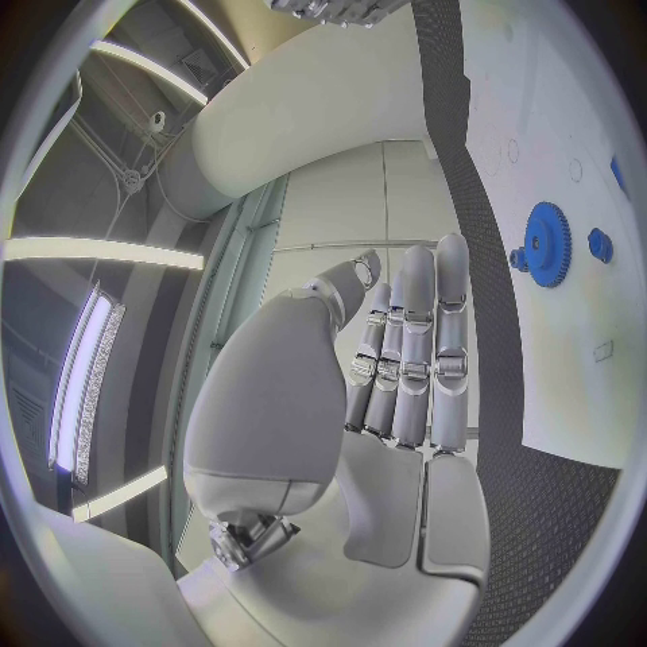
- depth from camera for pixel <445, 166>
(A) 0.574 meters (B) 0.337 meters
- (B)
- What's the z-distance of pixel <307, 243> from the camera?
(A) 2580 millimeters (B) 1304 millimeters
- (B)
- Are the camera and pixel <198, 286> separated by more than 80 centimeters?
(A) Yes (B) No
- (A)
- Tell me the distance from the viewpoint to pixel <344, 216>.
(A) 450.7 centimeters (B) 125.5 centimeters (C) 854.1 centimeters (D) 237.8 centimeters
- (B)
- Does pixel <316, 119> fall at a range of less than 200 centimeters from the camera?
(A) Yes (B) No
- (A)
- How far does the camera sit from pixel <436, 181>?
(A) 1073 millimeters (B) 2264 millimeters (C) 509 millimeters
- (A)
